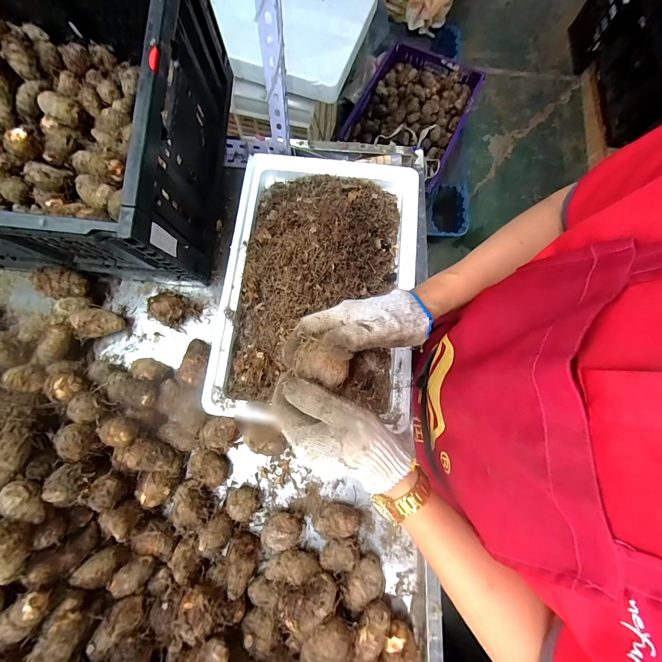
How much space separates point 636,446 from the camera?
0.547 ft

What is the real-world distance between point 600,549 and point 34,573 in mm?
531

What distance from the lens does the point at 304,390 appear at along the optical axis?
27.1cm

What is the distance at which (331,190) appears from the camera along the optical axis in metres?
0.517

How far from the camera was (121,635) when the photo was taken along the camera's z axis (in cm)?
35.6

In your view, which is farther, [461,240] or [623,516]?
[461,240]

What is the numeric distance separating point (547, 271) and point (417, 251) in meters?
0.300

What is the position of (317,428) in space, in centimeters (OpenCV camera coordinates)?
(-1.2, 8.5, 27.3)

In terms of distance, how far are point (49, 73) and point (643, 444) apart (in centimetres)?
81.3

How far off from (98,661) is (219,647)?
0.130m

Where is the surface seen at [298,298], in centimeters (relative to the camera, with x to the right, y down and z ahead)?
(-4.8, -4.7, 46.4)

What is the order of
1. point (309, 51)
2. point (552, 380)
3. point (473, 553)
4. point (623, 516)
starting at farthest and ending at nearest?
point (309, 51), point (473, 553), point (552, 380), point (623, 516)

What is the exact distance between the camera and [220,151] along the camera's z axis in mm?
551

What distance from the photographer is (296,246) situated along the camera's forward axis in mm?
445

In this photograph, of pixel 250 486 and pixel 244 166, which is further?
pixel 244 166

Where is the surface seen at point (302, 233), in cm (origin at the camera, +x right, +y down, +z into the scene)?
(-4.0, -13.9, 44.8)

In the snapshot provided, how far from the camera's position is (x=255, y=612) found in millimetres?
408

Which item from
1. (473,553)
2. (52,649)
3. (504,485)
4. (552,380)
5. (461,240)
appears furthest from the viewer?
(461,240)

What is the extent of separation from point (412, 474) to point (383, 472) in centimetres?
2.6

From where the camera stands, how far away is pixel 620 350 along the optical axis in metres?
0.179

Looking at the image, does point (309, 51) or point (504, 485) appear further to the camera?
point (309, 51)

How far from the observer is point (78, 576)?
1.211 feet

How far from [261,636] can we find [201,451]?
9.19 inches
